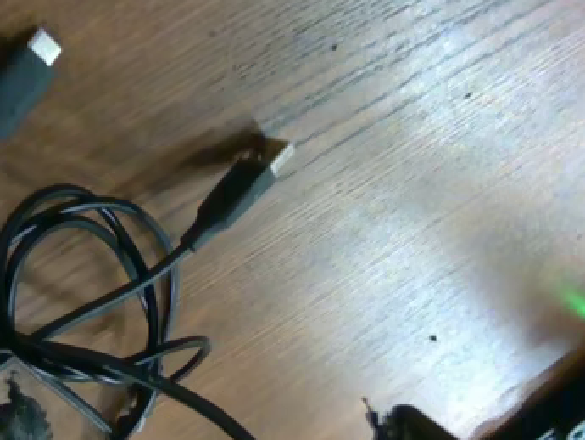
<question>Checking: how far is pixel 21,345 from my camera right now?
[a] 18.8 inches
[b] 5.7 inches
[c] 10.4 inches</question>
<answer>[b]</answer>
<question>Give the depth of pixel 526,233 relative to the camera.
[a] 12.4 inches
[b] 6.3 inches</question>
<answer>[a]</answer>
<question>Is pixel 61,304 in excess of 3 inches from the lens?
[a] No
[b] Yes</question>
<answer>[b]</answer>
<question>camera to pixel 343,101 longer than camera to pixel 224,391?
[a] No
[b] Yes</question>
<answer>[a]</answer>
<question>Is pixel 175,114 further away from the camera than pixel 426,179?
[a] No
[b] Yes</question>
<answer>[a]</answer>
